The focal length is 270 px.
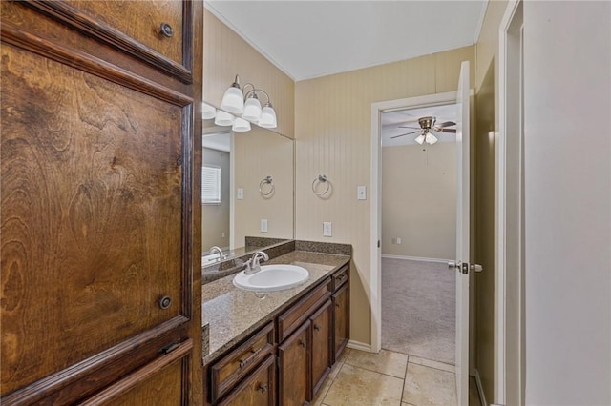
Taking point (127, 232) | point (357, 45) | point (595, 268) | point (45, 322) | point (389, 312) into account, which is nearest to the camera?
point (595, 268)

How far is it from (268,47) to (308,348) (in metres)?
2.19

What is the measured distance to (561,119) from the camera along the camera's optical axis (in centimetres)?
44

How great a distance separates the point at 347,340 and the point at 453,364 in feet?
2.80

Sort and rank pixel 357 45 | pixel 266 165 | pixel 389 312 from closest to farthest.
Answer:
pixel 357 45
pixel 266 165
pixel 389 312

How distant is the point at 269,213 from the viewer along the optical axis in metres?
2.50

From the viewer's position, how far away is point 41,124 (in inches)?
19.3

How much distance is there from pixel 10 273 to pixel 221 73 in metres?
1.74

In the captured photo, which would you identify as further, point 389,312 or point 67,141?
point 389,312

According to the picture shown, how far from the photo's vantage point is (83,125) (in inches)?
21.6

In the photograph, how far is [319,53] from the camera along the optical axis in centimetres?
220

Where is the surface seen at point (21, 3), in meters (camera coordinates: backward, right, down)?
(-0.45, -0.47, -0.33)

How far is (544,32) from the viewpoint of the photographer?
0.51 m

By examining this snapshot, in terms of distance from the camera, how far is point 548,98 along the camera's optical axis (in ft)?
1.60

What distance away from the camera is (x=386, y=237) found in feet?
19.8

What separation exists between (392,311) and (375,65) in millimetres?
2666

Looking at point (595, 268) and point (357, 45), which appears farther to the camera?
point (357, 45)

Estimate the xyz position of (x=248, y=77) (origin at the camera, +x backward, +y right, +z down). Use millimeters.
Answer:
(-2125, -442, -978)

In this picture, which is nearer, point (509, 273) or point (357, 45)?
point (509, 273)

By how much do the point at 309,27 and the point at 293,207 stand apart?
1.49 m

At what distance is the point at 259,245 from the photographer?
2.36m

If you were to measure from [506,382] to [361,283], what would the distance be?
1.24m

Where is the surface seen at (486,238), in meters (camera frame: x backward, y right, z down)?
(-1.69, 1.12, 0.22)
